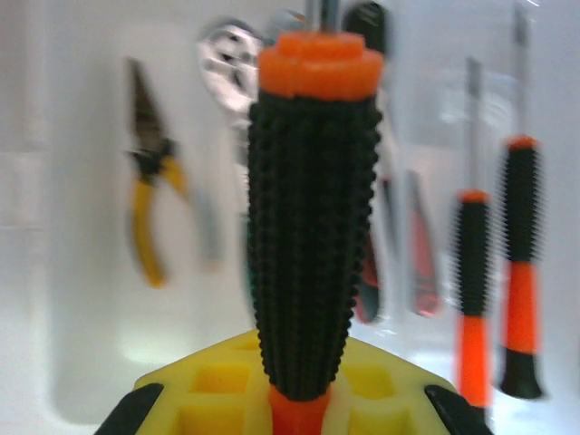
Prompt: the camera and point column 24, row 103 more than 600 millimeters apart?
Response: nope

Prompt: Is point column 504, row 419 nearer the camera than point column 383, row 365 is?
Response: nope

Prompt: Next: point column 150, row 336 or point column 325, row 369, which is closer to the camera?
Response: point column 325, row 369

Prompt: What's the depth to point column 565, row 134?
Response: roughly 240 millimeters

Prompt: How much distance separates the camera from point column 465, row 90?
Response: roughly 242 millimeters

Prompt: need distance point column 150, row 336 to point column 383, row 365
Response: roughly 228 millimeters

